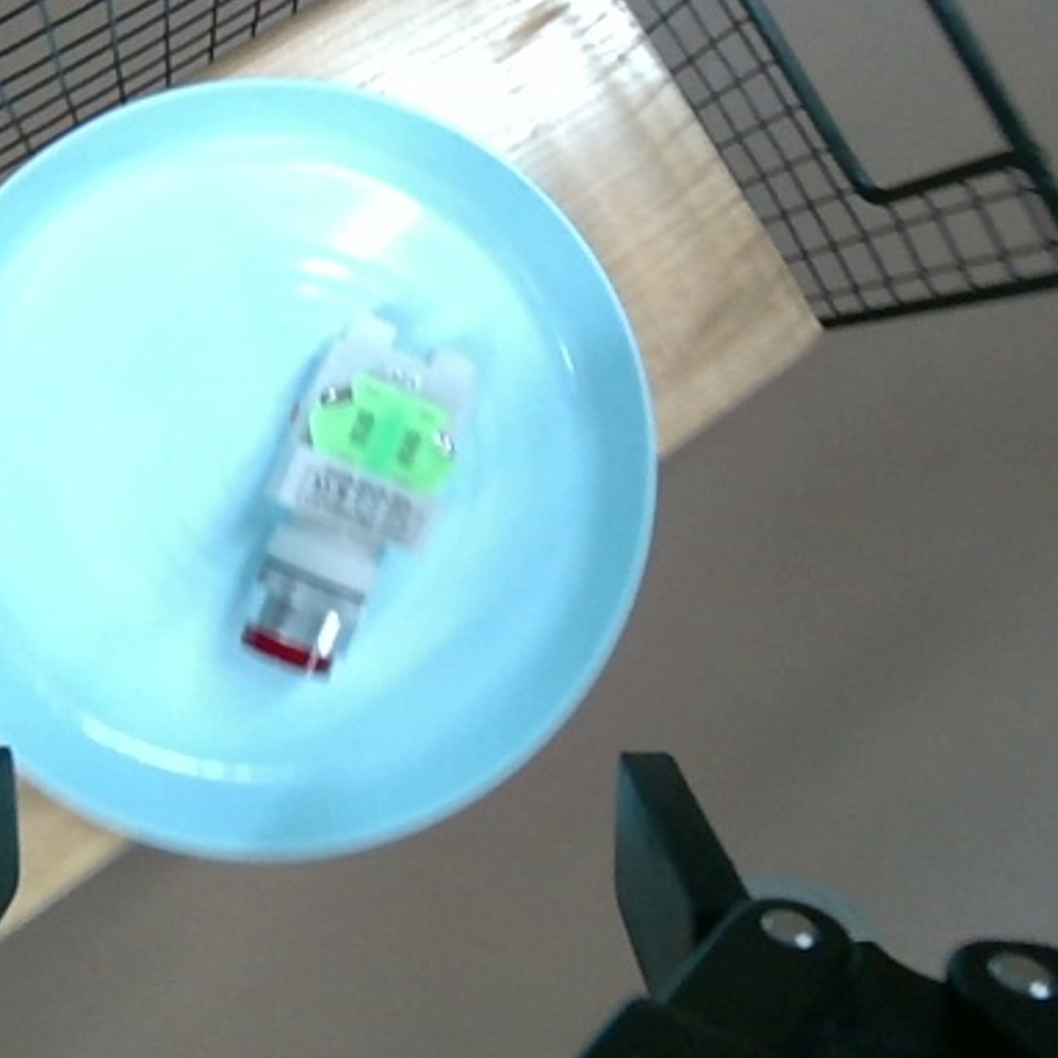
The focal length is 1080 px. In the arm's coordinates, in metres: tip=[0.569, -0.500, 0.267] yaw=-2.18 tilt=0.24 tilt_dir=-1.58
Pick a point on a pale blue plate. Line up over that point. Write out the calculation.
Pale blue plate: at (126, 322)
Where the gripper would land: (258, 684)
Error right in the image ~ -0.031 m
Error up in the image ~ 0.090 m
Image right, in the arm's axes = (cos(yaw), sin(yaw)) = (cos(-2.18), sin(-2.18)) = (-0.572, -0.820)
Image up, in the arm's axes = (-sin(yaw), cos(yaw)) = (0.820, -0.572)
Move = error right * image right + error up * image up = -0.031 * (-0.572, -0.820) + 0.090 * (0.820, -0.572) = (0.092, -0.026) m
Target = tip + move = (0.569, -0.500) + (0.092, -0.026) = (0.661, -0.526) m
Distance to move = sqrt(0.092**2 + (-0.026)**2) = 0.096 m
Already lined up (within 0.02 m)? 0.096 >= 0.02, so no
